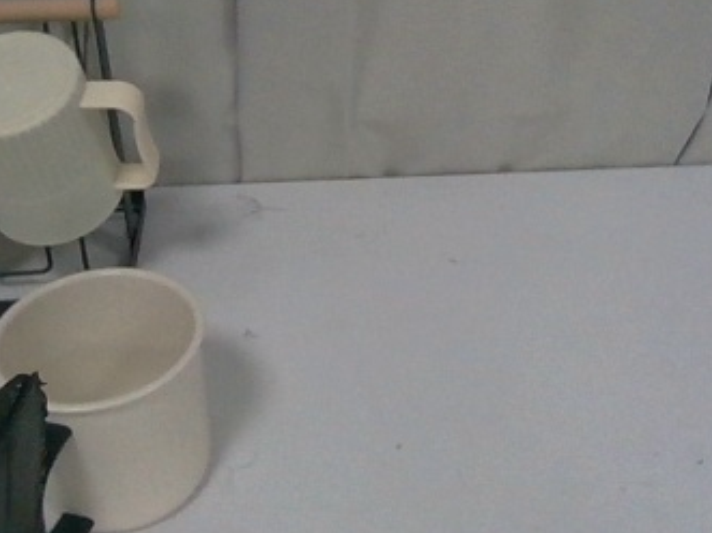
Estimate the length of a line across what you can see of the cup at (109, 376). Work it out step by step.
Physical size ≈ 11.9 cm
Edge pixels: (69, 278), (165, 515)
Size in the image = √((165 − 69)² + (515 − 278)²) = 256 px
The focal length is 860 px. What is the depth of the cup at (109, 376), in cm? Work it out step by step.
Depth = focal length × physical size ÷ size in the image = 860 × 11.9 ÷ 256 = 40.0 cm
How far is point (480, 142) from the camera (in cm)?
64.0
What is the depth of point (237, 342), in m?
0.501
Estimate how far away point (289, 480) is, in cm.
41.3
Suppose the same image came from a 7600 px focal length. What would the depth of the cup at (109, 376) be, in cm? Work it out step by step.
Depth = focal length × physical size ÷ size in the image = 7600 × 11.9 ÷ 256 = 353.3 cm
